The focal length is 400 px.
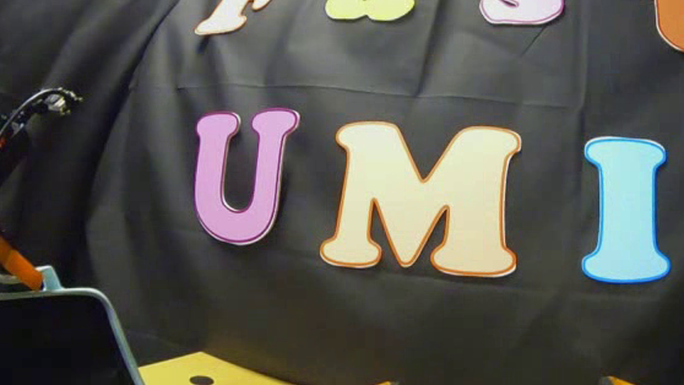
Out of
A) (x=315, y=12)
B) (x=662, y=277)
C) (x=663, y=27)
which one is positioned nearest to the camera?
(x=662, y=277)

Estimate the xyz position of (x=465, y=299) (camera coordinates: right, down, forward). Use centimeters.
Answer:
(20.7, 21.5, 63.8)

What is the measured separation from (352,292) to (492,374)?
309 millimetres

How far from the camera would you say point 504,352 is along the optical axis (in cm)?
59.6

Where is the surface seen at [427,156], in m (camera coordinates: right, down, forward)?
(0.158, -0.077, 0.719)

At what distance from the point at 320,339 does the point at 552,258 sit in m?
0.478

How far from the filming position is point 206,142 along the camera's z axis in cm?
89.9

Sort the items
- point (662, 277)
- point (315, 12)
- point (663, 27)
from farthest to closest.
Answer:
point (315, 12)
point (663, 27)
point (662, 277)

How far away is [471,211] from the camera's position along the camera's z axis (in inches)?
26.24

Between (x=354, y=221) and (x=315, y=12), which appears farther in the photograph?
(x=315, y=12)

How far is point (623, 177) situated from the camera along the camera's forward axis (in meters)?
0.580

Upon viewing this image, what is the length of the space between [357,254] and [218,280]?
1.110 feet

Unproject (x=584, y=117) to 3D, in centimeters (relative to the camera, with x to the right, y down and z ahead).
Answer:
(45.4, -17.7, 63.8)

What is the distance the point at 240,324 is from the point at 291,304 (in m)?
0.146

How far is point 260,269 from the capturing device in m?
0.788

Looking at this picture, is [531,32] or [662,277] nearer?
[662,277]

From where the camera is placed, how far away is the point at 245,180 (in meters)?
0.838

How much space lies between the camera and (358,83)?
31.82 inches

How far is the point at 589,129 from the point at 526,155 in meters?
0.144

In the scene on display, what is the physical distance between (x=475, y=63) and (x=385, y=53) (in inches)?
7.78

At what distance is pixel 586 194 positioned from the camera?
60.1cm

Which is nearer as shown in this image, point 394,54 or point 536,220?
point 536,220

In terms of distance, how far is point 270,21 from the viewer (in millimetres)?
969
